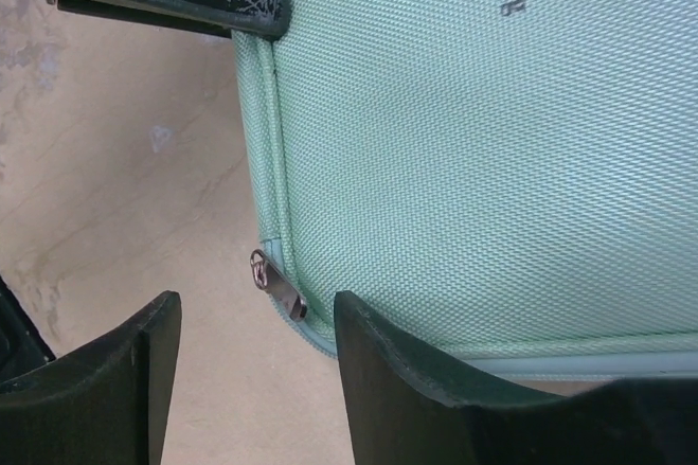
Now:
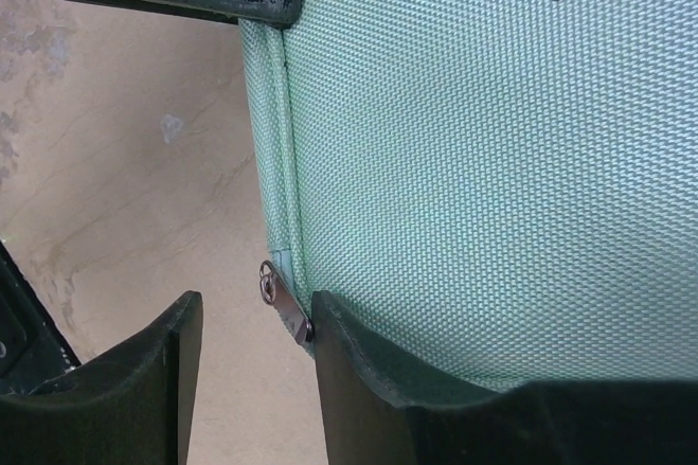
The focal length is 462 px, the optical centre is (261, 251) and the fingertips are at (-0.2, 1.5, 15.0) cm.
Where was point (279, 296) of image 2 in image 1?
[271, 280]
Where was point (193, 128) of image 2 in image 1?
[181, 138]
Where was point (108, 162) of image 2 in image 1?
[97, 171]
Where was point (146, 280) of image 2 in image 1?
[133, 285]
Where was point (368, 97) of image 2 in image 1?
[350, 99]
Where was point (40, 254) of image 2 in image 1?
[25, 263]
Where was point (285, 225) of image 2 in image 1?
[275, 216]
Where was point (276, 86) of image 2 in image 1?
[267, 91]
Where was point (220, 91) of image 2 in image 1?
[208, 103]
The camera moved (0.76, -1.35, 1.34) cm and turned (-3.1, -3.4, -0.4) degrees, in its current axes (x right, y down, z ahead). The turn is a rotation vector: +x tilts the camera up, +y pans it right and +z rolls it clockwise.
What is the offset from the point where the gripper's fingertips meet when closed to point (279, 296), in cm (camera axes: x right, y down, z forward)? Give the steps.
In image 1: (271, 280)
Lens distortion: small
Corrected for the turn = (271, 280) rotated by (3.1, 3.4, 0.4) degrees = (298, 255)
Disparity in y = 255 - 296 = -41 px
Pixels from centre = 255 - 251 = 4 px
Depth = (focal length * move down - pixels from centre * move ahead) / disparity = (462 * (-1.35) - 4 * 1.34) / (-41) = (-623.7 - 5.36) / (-41) = -629.06 / (-41) = 15.3 cm
Right of the camera = (x - centre x) * depth / focal length = (279 - 261) * 15.3 / 462 = 0.6 cm
Down from the camera = (y - centre y) * depth / focal length = (296 - 251) * 15.3 / 462 = 1.5 cm
From the fingertips = (right, down, depth) - fingertips = (0.6, 1.5, 15.3) - (-0.2, 1.5, 15.0) = (0.8, 0.0, 0.3) cm
Is that point where the fingertips would close? yes
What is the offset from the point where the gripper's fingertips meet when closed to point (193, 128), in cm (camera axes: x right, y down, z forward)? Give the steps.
In image 1: (181, 138)
Lens distortion: small
Corrected for the turn = (181, 138) rotated by (3.1, 3.4, 0.4) degrees = (209, 112)
Disparity in x = 209 - 193 = 16 px
Pixels from centre = 209 - 261 = -52 px
Depth = (focal length * move right - pixels from centre * move ahead) / disparity = (462 * 0.76 - (-52) * 1.34) / 16 = (351.12 - (-69.68)) / 16 = 420.8 / 16 = 26.3 cm
Right of the camera = (x - centre x) * depth / focal length = (193 - 261) * 26.3 / 462 = -3.9 cm
Down from the camera = (y - centre y) * depth / focal length = (128 - 251) * 26.3 / 462 = -7.0 cm
From the fingertips = (right, down, depth) - fingertips = (-3.9, -7.0, 26.3) - (-0.2, 1.5, 15.0) = (-3.7, -8.5, 11.3) cm
Is that point where the fingertips would close? no
